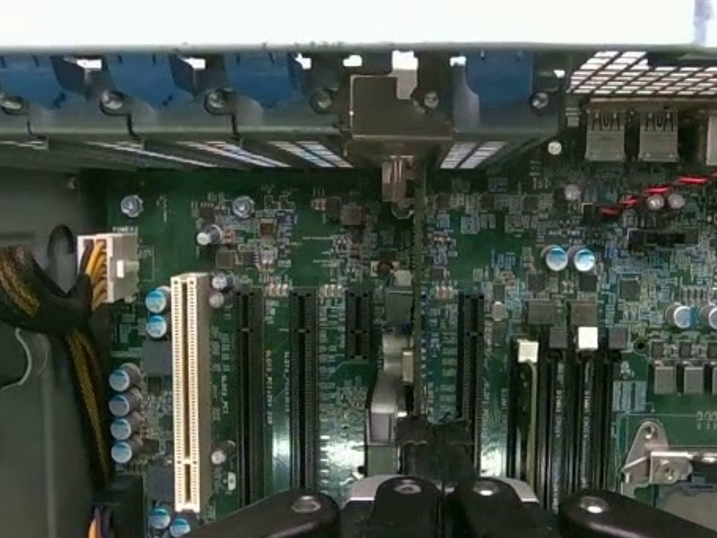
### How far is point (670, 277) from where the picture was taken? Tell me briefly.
The camera sees point (670, 277) at a depth of 21.7 centimeters.

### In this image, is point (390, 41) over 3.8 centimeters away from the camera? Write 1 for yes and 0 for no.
1

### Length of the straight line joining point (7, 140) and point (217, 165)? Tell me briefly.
A straight line from point (7, 140) to point (217, 165) would be 7.9 centimeters long.

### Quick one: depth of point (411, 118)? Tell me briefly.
The distance between the lens and point (411, 118) is 11.5 centimeters.

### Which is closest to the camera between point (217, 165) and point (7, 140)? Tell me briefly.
Of point (217, 165) and point (7, 140), the camera is closer to point (7, 140).

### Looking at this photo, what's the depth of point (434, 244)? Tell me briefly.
Relative to the camera, point (434, 244) sits at a depth of 22.5 centimeters.

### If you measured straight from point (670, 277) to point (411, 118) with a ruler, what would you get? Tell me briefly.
Between point (670, 277) and point (411, 118), the distance is 14.9 centimeters.

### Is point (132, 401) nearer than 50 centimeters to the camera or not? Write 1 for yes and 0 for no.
1

